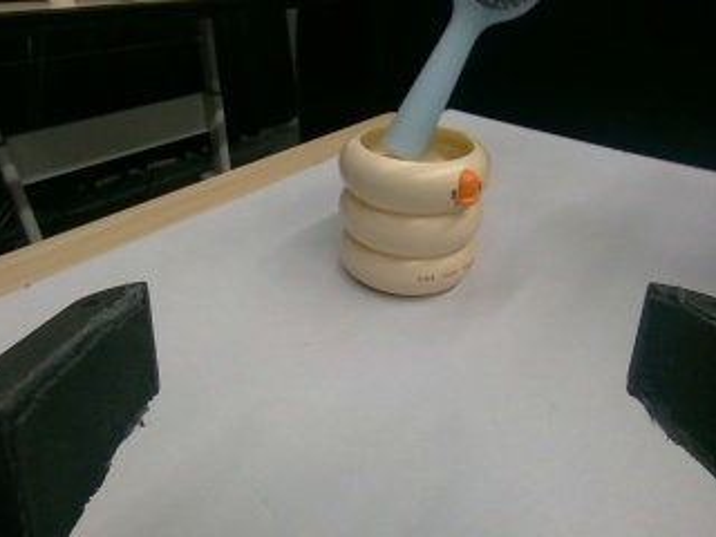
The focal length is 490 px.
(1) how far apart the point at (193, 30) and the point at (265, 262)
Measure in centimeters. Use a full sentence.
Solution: Going straight from the point at (193, 30) to the point at (265, 262) covers 168.4 cm.
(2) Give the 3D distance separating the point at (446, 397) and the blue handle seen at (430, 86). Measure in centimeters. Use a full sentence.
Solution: The actual distance between the point at (446, 397) and the blue handle seen at (430, 86) is close to 19.0 cm.
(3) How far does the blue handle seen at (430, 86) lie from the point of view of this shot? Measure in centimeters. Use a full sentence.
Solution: The blue handle seen at (430, 86) has a depth from the camera of 30.6 cm.
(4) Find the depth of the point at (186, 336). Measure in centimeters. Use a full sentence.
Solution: The image puts the point at (186, 336) at a depth of 30.6 cm.
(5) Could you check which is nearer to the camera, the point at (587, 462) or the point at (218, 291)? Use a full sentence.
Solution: Checking the point at (587, 462) against the point at (218, 291), the one with less depth is the point at (587, 462).
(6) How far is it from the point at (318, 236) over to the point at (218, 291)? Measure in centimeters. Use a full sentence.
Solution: The 3D distance between the point at (318, 236) and the point at (218, 291) comes to 10.7 cm.
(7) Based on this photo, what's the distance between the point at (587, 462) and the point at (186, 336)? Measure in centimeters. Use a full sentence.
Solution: Going straight from the point at (587, 462) to the point at (186, 336) covers 23.8 cm.
